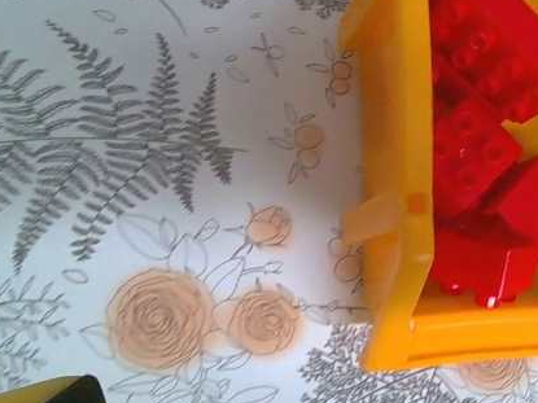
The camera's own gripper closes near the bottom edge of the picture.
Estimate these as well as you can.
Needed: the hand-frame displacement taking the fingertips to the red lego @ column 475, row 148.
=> Right: 0.050 meters, up: 0.009 meters, forward: 0.119 meters
